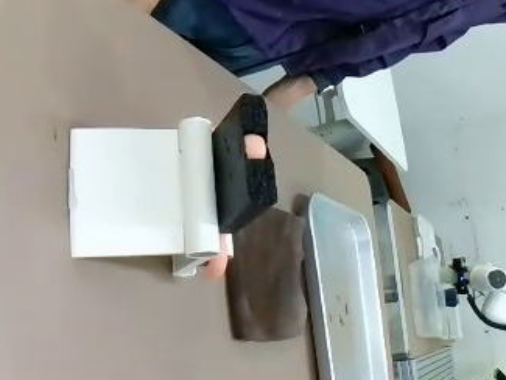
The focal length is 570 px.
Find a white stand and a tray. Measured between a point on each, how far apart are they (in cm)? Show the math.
White stand: at (144, 200), depth ~ 42.0 cm
Tray: at (343, 290), depth ~ 93.1 cm
Gap in the image plane ~ 23.2 cm
Depth gap = 93.1 - 42.0 = 51.1 cm
Distance = sqrt(gap in the image plane**2 + depth gap**2) = sqrt(23.2**2 + 51.1**2) = 56.1 cm
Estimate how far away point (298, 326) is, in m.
0.704
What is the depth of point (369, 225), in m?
1.128
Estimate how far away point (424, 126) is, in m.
3.904
